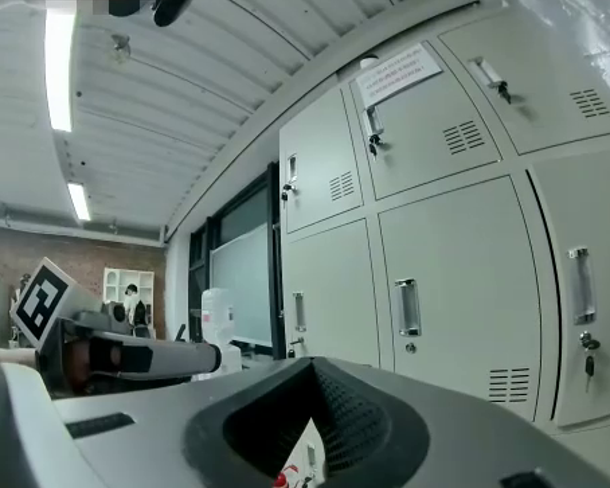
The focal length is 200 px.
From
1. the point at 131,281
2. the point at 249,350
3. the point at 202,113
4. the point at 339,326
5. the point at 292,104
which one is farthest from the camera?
the point at 131,281

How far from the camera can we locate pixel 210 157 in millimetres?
2396

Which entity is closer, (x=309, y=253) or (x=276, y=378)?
(x=276, y=378)

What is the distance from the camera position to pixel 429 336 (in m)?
0.306

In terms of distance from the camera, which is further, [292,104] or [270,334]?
[270,334]

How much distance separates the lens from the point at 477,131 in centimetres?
29.1

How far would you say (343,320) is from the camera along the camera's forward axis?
1.442 feet

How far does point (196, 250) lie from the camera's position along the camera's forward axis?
3.737 metres

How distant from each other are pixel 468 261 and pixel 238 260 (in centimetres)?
245.5

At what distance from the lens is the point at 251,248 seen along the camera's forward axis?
2270 millimetres

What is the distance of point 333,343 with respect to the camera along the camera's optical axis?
0.446 m

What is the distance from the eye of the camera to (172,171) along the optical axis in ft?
8.154

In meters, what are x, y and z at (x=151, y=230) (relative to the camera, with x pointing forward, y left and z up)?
(4.131, 3.552, 0.359)

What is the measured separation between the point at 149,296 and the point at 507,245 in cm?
518.8

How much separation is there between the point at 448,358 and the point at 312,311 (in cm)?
33.0

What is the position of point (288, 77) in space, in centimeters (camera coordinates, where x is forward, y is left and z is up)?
(150.8, 16.1, 144.3)

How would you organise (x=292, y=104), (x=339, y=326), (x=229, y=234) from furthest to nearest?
(x=229, y=234) > (x=292, y=104) > (x=339, y=326)

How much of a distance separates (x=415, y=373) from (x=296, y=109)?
185.9 centimetres

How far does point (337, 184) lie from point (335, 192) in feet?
0.073

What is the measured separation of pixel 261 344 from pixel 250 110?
2.344 metres

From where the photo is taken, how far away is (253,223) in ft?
7.901

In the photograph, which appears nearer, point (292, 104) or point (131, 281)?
point (292, 104)

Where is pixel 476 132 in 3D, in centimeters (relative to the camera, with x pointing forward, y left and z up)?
(29.3, -32.4, 22.3)
